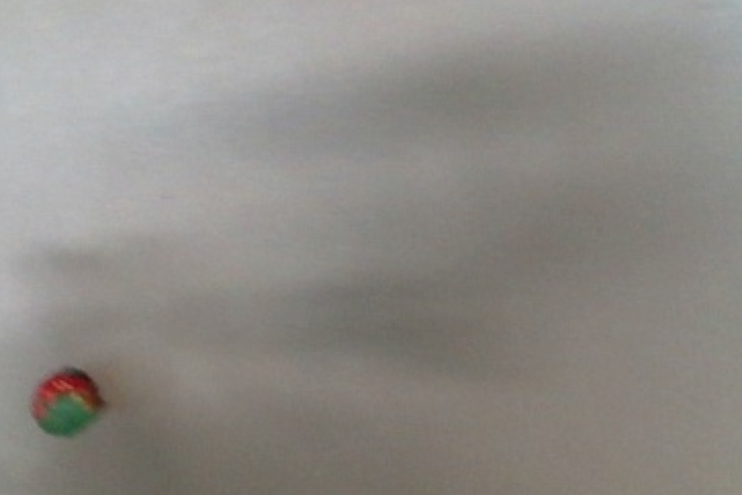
| the lone strawberry at (68,401) - width (centimeters) | 3.8 |
| distance camera to the lone strawberry at (68,401) (centimeters) | 41.3 |
